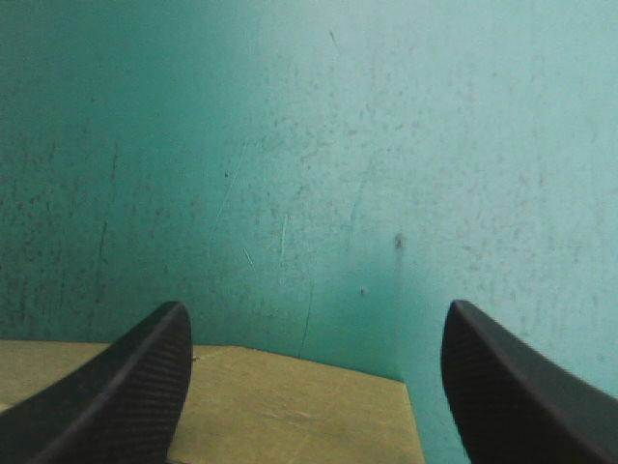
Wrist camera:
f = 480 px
I need the actual distance from the surface at (88,371) to the surface at (509,128), not the on-screen one. Answer in centimeters. Return JSON.
Answer:
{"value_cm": 27.3}
How far does the camera sit from the surface at (88,371) (centimeters)? Return JSON.
Answer:
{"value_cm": 8.6}
Verify: the surface at (71,220) has smaller depth from the camera than the surface at (274,360). Return JSON.
Answer:
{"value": false}
How far away does the surface at (439,177) sit from the point where this was shot (centimeters)? Return JSON.
Answer:
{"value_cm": 29.4}
